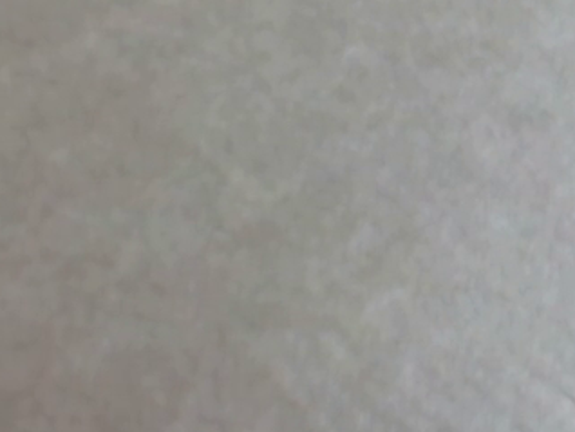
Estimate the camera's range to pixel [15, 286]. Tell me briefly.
Pixel [15, 286] is at a depth of 13.2 centimetres.
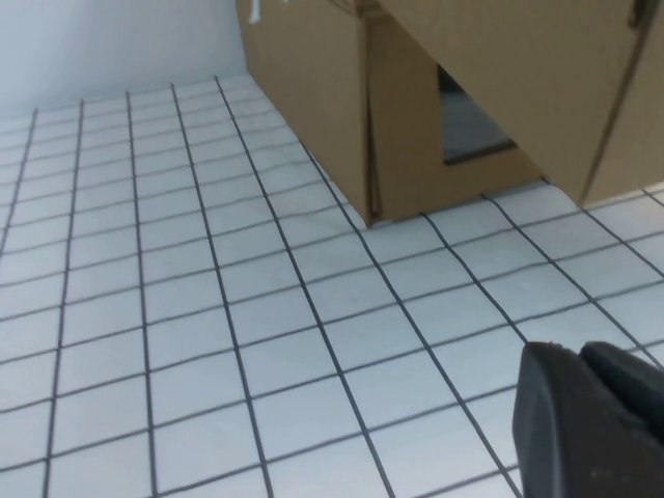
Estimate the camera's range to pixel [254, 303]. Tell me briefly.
Pixel [254, 303] is at a depth of 39.3 centimetres.
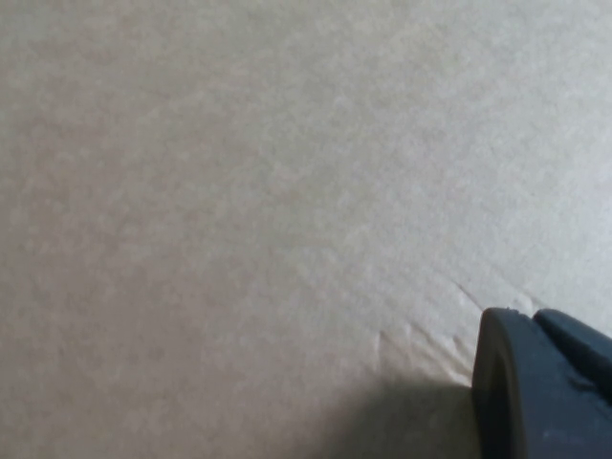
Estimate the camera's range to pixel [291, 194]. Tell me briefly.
Pixel [291, 194] is at a depth of 14.3 centimetres.
